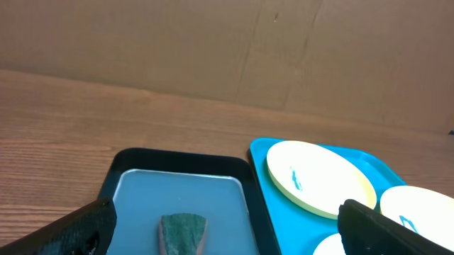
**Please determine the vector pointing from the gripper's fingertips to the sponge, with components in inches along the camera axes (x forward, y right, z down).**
(6.4, -2.0, 3.0)

